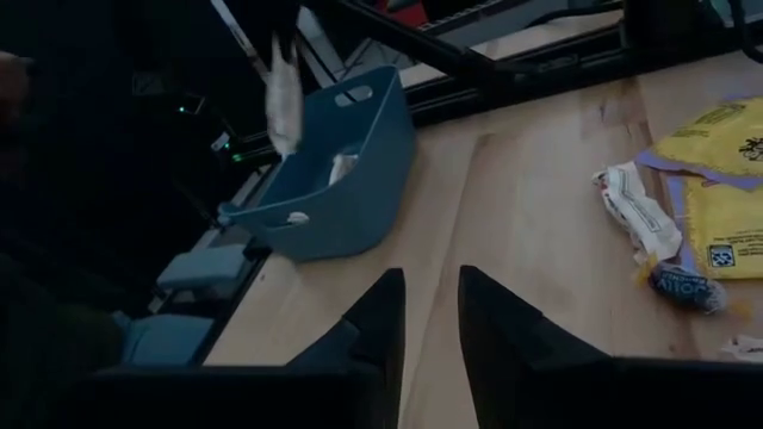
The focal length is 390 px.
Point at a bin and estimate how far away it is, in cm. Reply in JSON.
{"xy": [347, 192], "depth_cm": 28.3}
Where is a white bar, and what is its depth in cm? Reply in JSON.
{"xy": [638, 215], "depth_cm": 21.9}
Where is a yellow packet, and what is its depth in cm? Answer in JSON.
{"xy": [727, 179], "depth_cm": 21.3}
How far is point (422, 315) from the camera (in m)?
0.257
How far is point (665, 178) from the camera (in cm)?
24.5
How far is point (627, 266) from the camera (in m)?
0.217
